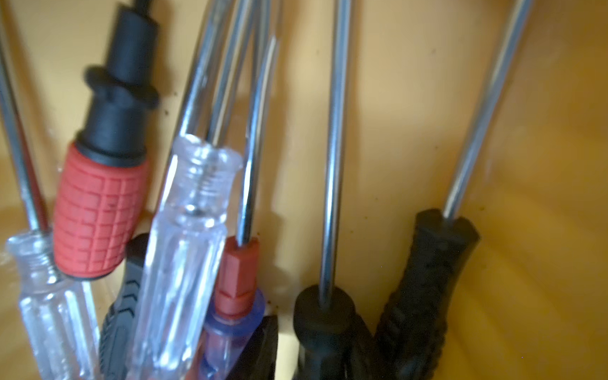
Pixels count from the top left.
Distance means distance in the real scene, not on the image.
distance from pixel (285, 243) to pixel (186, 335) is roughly 4.5 cm
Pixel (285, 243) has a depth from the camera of 9.7 cm.
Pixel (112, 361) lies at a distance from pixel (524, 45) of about 16.6 cm.
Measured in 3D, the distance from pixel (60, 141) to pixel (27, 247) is 3.7 cm.
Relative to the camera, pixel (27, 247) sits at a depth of 8.3 cm.
